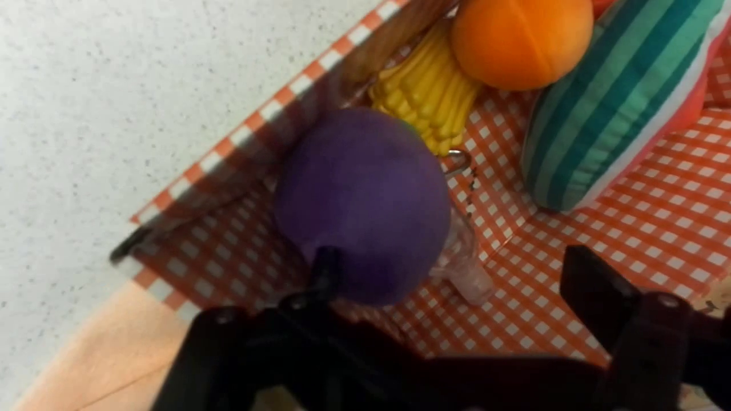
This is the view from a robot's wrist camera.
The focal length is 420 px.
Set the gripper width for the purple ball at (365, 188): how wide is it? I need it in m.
0.064 m
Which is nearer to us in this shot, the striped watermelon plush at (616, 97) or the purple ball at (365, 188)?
the purple ball
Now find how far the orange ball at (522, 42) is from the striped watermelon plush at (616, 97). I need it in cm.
5.0 cm
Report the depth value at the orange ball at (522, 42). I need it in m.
0.166 m
